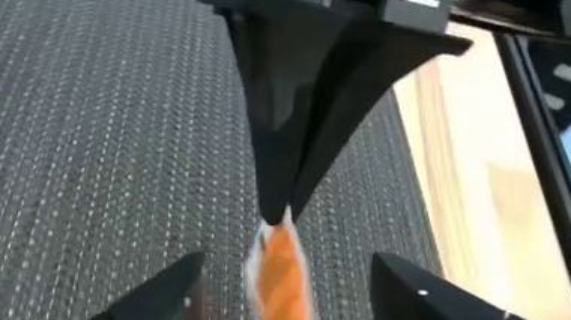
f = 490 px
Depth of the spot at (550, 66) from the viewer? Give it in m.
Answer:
around 0.606 meters
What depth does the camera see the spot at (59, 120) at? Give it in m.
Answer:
around 0.242 meters
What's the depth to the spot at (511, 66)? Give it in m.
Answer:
around 0.440 meters
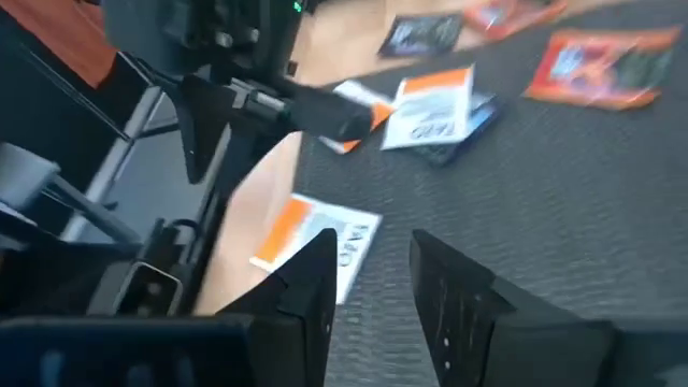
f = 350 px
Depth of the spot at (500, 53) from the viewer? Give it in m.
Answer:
around 0.305 meters
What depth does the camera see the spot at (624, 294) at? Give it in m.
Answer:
around 0.178 meters
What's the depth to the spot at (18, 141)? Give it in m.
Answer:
around 1.563 meters
